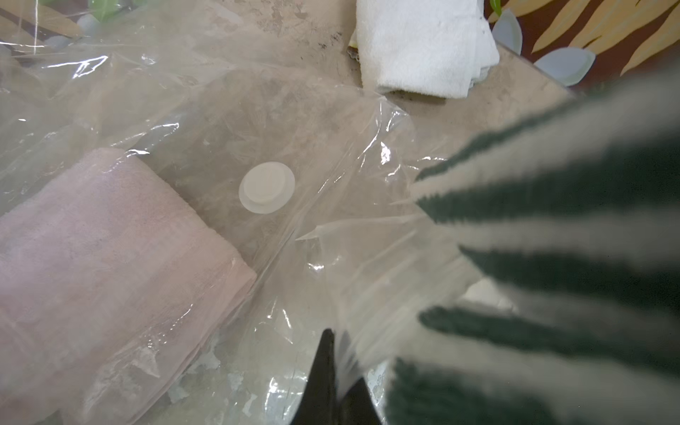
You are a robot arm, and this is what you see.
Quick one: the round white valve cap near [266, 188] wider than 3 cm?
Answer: yep
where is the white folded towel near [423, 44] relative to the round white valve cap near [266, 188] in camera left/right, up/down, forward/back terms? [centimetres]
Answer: right: 18.4, up: 16.7, forward: 2.4
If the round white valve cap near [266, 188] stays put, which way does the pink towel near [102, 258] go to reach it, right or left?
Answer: right
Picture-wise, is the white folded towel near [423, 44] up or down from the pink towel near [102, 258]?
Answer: up
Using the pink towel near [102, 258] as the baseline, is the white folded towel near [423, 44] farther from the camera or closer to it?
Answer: farther
